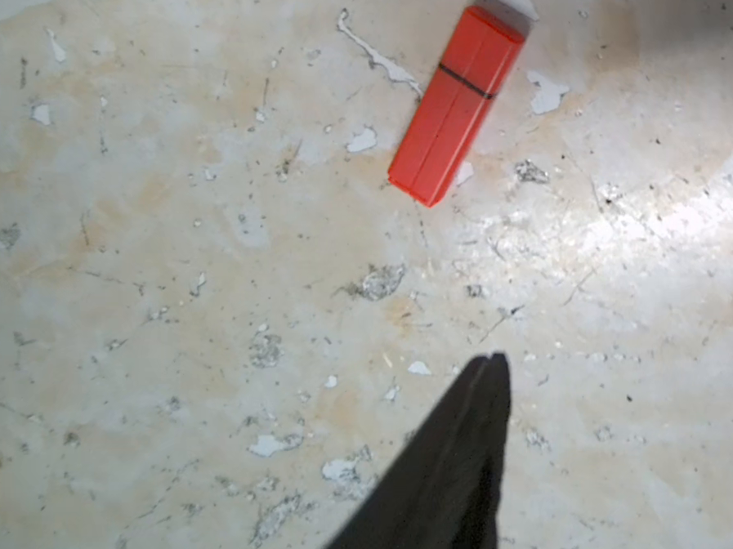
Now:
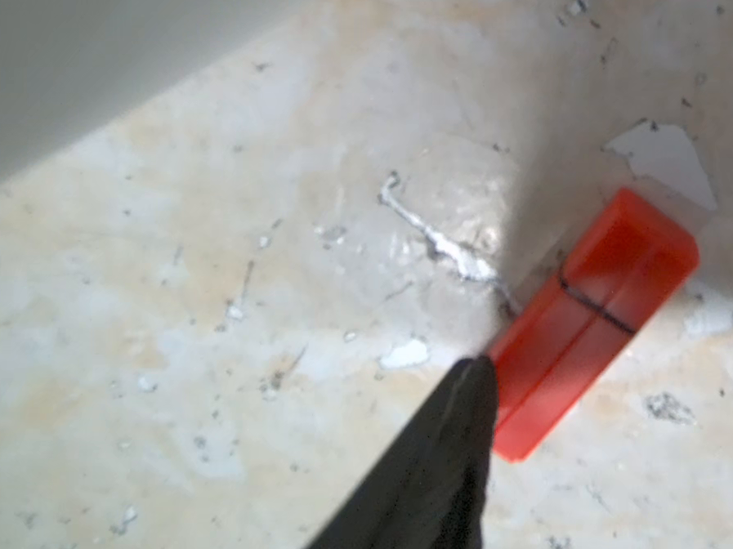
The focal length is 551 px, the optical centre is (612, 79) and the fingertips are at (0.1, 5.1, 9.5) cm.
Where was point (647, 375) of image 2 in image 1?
[512, 147]
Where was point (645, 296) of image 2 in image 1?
[491, 69]
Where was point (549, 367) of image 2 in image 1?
[440, 128]
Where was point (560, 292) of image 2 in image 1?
[441, 75]
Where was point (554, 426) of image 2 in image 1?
[452, 178]
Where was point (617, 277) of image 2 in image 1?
[473, 59]
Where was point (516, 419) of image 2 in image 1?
[425, 171]
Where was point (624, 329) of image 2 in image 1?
[482, 94]
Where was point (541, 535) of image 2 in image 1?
[461, 284]
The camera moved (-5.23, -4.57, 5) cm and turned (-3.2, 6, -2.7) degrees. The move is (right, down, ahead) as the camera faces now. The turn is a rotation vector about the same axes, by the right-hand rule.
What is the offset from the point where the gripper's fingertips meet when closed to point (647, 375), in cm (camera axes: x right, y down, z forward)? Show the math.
Match in image 1: (512, 147)
Lens distortion: small
With the camera's turn undone = (512, 147) rotated by (3.2, -6, 2.7) degrees = (449, 111)
Disparity in y = 111 - 375 = -264 px
Pixels from centre = 111 - 79 = 32 px
Depth = (focal length · move down - pixels from centre · move ahead) / disparity = (551 · (-4.57) - 32 · 5) / (-264) = (-2518.07 - 160) / (-264) = -2678.07 / (-264) = 10.1 cm
Right of the camera ≈ 0.6 cm
Down from the camera ≈ 5.0 cm
From the fingertips = (right, down, depth) - fingertips = (0.6, 5.0, 10.1) - (0.1, 5.1, 9.5) = (0.5, -0.1, 0.6) cm
Between the fingers? maybe
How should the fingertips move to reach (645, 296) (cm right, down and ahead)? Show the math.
Match in image 1: (491, 69)
Lens distortion: small
With the camera's turn undone = (491, 69) rotated by (3.2, -6, 2.7) degrees = (430, 30)
Disparity in y = 30 - 296 = -266 px
Pixels from centre = 30 - 79 = -49 px
Depth = (focal length · move down - pixels from centre · move ahead) / disparity = (551 · (-4.57) - (-49) · 5) / (-266) = (-2518.07 - (-245)) / (-266) = -2273.07 / (-266) = 8.5 cm
Right of the camera ≈ 0.5 cm
Down from the camera ≈ 3.2 cm
From the fingertips = (right, down, depth) - fingertips = (0.5, 3.2, 8.5) - (0.1, 5.1, 9.5) = (0.4, -1.9, -1.0) cm
Between the fingers? no
